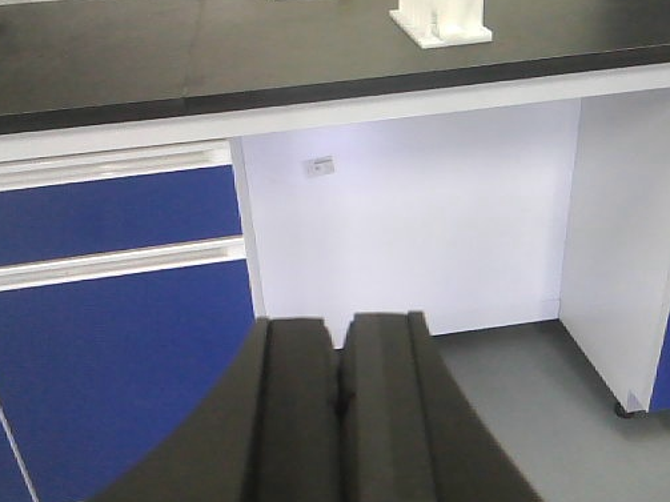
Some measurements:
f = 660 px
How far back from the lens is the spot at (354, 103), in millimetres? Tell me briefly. The spot at (354, 103) lies at roughly 808mm from the camera.
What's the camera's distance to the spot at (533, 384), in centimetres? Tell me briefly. The spot at (533, 384) sits 138.0cm from the camera.
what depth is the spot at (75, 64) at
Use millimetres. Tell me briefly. The spot at (75, 64) has a depth from the camera of 919mm.
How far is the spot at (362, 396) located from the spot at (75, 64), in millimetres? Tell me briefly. The real-world distance between the spot at (362, 396) and the spot at (75, 64) is approximately 955mm.
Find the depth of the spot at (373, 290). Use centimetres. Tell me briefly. The distance from the camera to the spot at (373, 290) is 142.6cm.
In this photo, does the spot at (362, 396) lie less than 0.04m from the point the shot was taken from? nope
